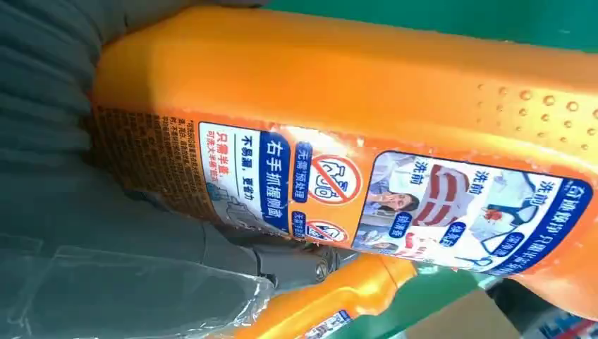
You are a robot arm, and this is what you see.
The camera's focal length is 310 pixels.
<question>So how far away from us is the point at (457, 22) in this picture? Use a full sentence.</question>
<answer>The camera sees the point at (457, 22) at a depth of 20.6 centimetres.</answer>
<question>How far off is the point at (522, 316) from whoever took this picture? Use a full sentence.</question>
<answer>The range from the camera to the point at (522, 316) is 75.8 centimetres.</answer>
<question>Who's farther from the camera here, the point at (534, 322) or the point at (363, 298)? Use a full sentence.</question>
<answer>Of the point at (534, 322) and the point at (363, 298), the one with the larger depth is the point at (534, 322).</answer>
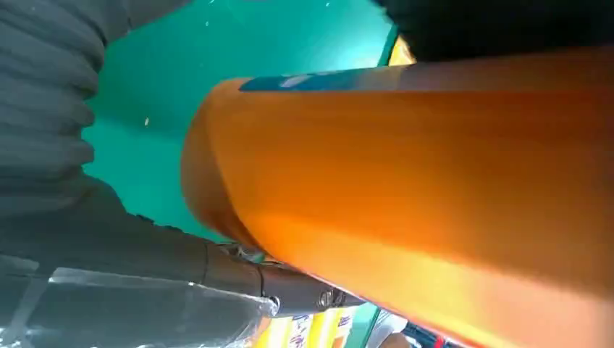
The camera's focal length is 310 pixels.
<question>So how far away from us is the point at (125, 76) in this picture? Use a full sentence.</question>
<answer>The camera sees the point at (125, 76) at a depth of 18.0 centimetres.</answer>
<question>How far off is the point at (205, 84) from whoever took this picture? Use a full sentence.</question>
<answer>The range from the camera to the point at (205, 84) is 22.3 centimetres.</answer>
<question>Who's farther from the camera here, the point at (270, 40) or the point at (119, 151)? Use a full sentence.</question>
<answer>Of the point at (270, 40) and the point at (119, 151), the one with the larger depth is the point at (270, 40).</answer>
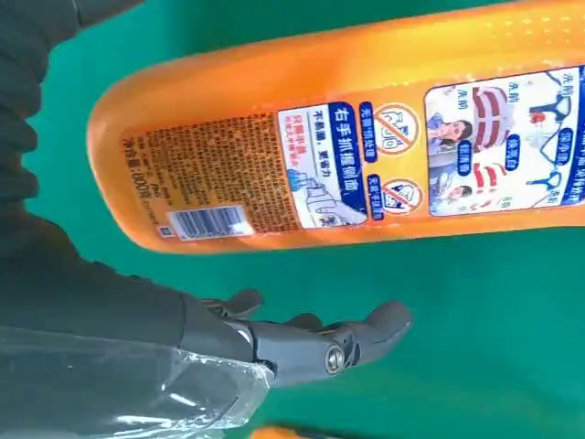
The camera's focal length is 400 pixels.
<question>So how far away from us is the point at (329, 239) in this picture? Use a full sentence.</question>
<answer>The camera sees the point at (329, 239) at a depth of 16.2 centimetres.</answer>
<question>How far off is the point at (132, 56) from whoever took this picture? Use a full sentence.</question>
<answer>The range from the camera to the point at (132, 56) is 22.1 centimetres.</answer>
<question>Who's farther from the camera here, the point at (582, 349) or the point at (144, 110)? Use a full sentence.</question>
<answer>Of the point at (582, 349) and the point at (144, 110), the one with the larger depth is the point at (582, 349).</answer>
